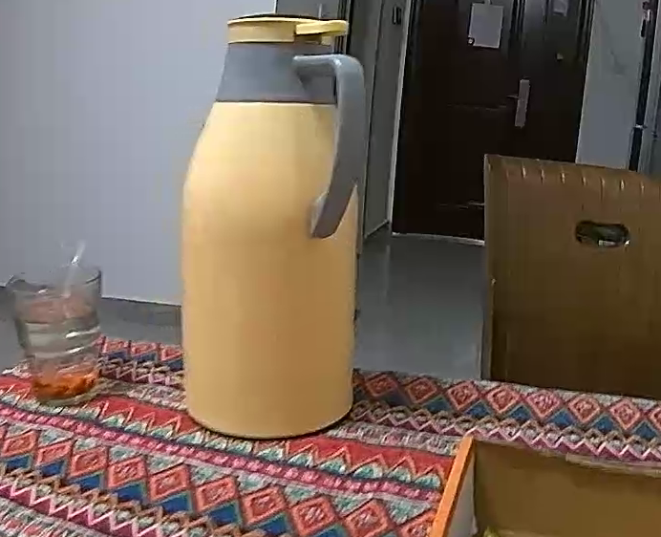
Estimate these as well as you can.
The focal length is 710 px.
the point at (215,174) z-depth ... 20 in
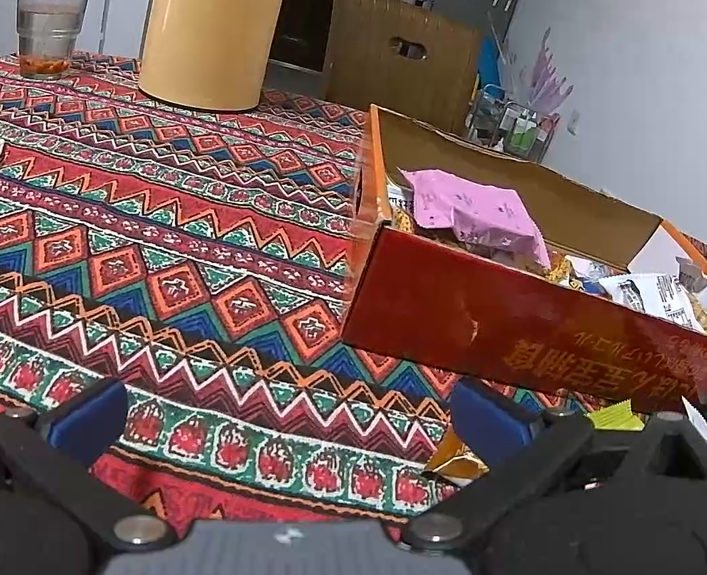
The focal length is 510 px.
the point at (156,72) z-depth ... 18 in
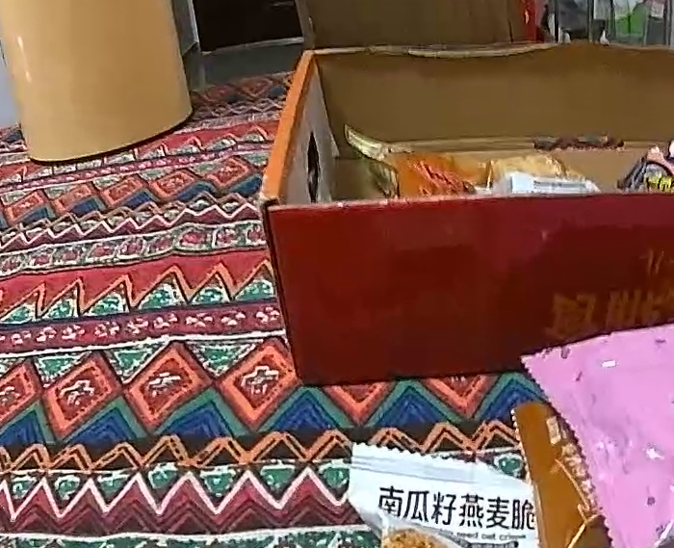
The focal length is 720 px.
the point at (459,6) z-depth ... 43 in
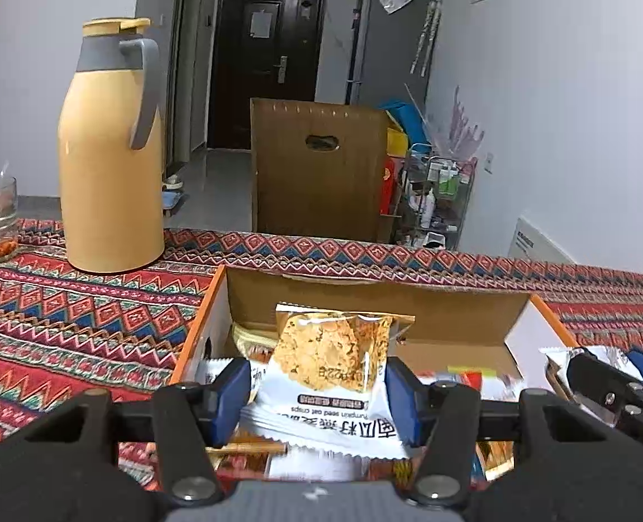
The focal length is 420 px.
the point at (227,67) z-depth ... 166 in
